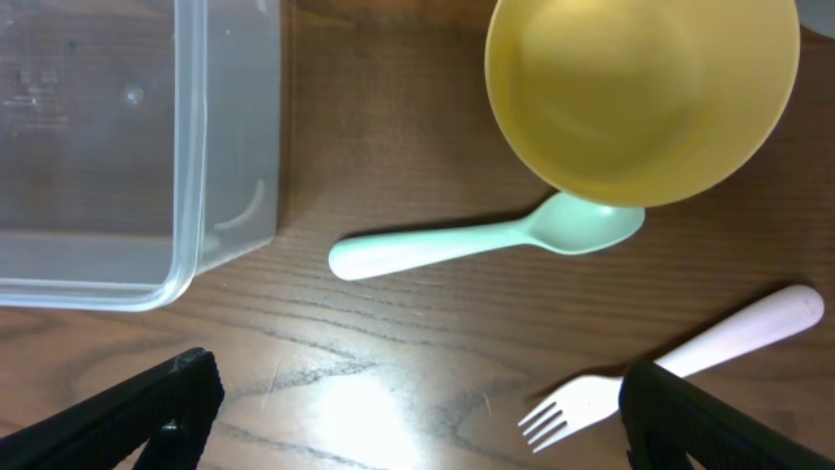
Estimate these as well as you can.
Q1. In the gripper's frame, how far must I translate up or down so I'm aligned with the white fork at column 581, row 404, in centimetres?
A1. down: 10.3 centimetres

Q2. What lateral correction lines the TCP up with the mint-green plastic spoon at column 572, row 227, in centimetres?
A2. right: 7.9 centimetres

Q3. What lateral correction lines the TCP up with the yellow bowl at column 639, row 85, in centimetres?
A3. right: 11.1 centimetres

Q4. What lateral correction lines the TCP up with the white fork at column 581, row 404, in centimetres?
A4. right: 8.8 centimetres

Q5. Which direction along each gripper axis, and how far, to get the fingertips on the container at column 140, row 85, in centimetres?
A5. left: 15.4 centimetres; up: 4.9 centimetres; forward: 17.5 centimetres

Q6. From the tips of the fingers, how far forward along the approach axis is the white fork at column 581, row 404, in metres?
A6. 0.094 metres

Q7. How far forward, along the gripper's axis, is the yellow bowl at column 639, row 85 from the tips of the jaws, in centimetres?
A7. 14.9 centimetres

